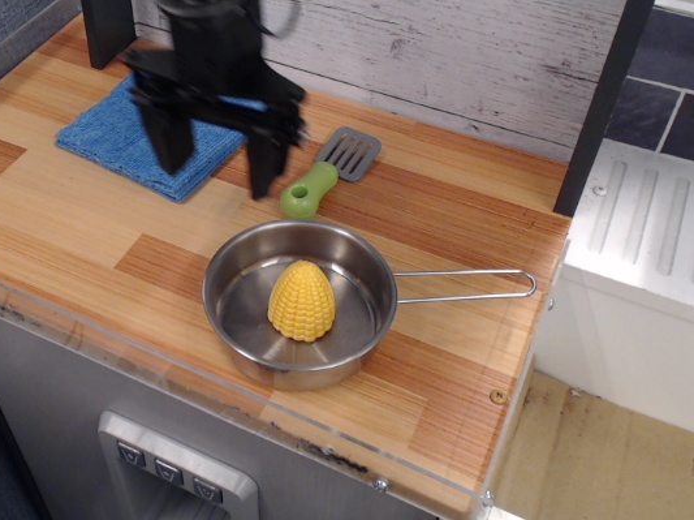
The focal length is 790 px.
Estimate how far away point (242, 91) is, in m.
0.384
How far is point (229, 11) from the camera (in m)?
0.357
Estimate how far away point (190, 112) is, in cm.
41.4
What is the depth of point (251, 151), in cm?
39.8
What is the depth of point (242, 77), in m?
0.392
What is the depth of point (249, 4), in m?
0.383
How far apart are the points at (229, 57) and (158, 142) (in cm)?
7.3
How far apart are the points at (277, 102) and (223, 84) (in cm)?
2.8
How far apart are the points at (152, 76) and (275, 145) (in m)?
0.079
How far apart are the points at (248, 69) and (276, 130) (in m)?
0.035
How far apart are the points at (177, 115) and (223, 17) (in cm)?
8.7
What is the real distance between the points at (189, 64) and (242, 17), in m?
0.034
